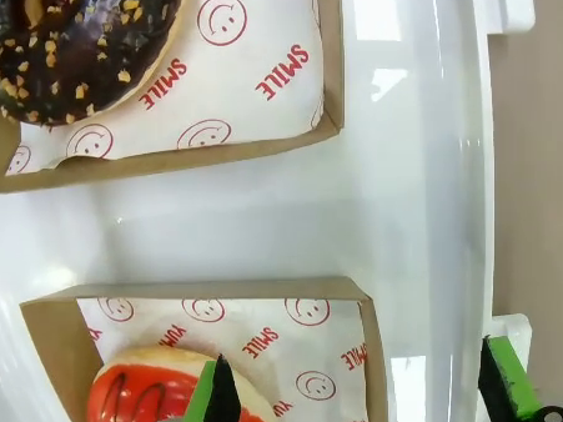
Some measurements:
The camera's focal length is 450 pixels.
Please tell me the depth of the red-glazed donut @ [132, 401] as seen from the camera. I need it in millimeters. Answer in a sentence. From the viewpoint of this photo, the red-glazed donut @ [132, 401] is 167mm away.
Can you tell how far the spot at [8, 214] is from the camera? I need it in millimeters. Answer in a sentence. The spot at [8, 214] sits 190mm from the camera.
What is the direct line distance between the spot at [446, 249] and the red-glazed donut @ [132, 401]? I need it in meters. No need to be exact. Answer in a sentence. The distance from the spot at [446, 249] to the red-glazed donut @ [132, 401] is 0.14m.
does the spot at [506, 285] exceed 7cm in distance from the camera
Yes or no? Yes
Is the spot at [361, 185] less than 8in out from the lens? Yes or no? Yes
